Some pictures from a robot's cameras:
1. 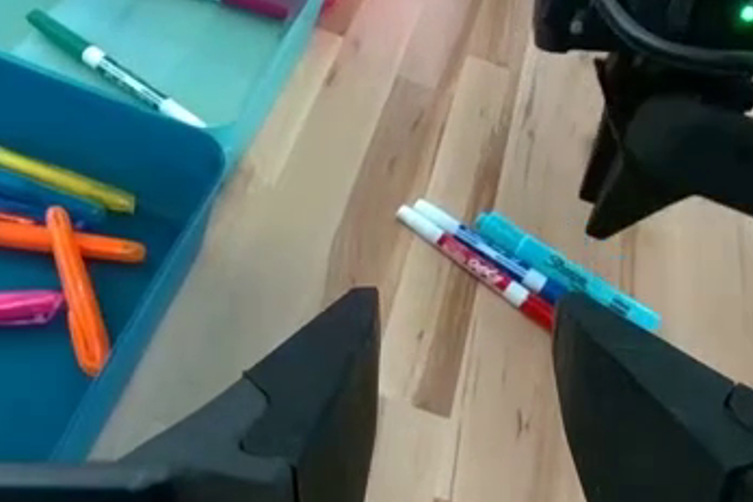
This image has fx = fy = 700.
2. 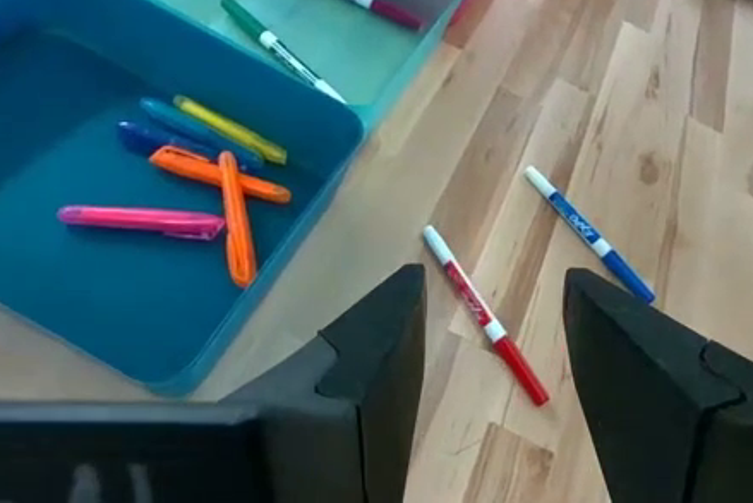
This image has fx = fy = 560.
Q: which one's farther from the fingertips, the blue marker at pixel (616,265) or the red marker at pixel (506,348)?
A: blue marker
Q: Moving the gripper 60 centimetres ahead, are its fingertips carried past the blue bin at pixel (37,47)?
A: Yes
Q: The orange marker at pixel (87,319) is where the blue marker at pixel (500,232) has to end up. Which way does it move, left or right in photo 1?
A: left
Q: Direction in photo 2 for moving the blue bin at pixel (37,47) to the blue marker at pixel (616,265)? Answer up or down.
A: down
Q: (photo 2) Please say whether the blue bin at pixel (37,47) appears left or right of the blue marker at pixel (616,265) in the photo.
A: left
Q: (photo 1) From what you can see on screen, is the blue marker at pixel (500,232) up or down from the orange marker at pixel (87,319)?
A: up
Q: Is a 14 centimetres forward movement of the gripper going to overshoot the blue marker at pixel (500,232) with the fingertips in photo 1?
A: No
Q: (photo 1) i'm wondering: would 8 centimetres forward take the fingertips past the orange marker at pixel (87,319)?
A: No
